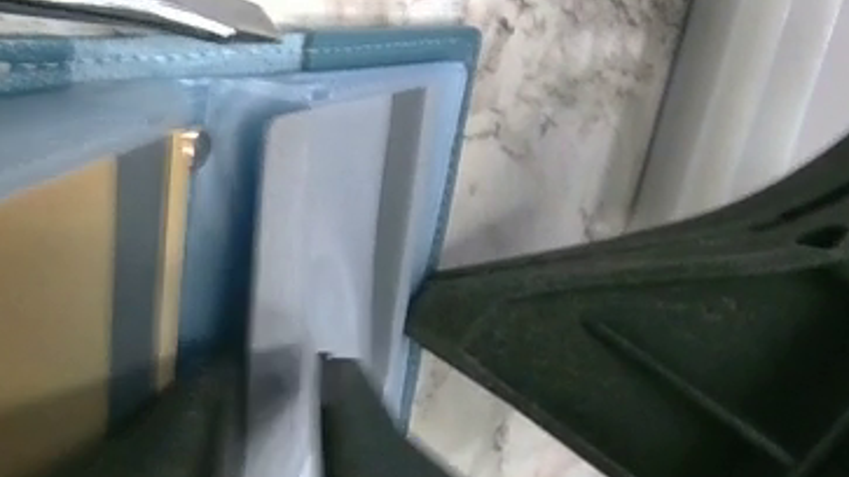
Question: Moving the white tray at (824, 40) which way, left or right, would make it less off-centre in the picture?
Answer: left

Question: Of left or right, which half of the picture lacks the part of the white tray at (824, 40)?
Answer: left

